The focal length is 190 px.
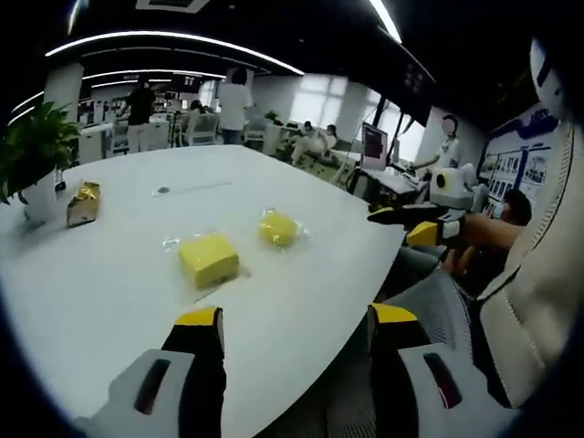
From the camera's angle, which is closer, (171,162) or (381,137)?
(171,162)

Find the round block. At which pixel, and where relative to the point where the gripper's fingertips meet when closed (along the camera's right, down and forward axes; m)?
(278, 228), offset (-0.034, -0.030, 0.285)

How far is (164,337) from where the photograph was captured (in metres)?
0.17

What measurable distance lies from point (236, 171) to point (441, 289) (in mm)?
789

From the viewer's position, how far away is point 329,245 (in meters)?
0.47

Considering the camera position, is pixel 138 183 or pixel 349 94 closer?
pixel 138 183

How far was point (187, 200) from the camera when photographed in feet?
1.57

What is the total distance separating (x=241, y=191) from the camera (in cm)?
61.3

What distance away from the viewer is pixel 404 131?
5.261 ft

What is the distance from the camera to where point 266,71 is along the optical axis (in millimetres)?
5228

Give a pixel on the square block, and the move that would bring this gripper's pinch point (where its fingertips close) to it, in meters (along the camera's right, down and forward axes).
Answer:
(209, 258), offset (-0.132, 0.011, 0.152)

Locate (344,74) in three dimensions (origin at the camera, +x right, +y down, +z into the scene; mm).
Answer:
(1331, -3974, 4102)

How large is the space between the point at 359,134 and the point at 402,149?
119.0 cm

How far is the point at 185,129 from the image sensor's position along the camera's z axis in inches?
94.00

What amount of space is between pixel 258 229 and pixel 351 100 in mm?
5186

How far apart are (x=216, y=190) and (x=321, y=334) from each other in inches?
20.02

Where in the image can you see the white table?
(109, 274)

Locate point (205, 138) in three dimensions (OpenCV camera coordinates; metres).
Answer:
(-1.402, -1.255, 2.587)

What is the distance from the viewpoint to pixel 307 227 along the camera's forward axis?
0.52 meters

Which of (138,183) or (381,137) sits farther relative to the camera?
(381,137)
